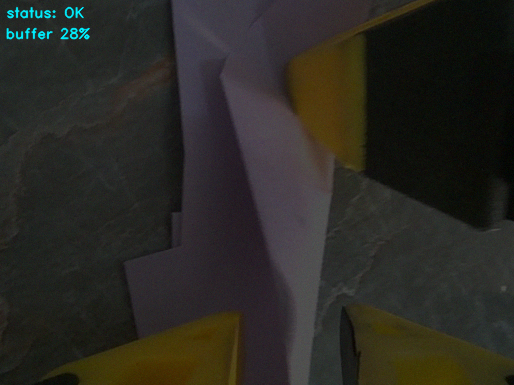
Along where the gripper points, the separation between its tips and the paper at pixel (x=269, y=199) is 4.1 centimetres.
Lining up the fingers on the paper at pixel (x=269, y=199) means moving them 0.7 centimetres left and 0.9 centimetres up.
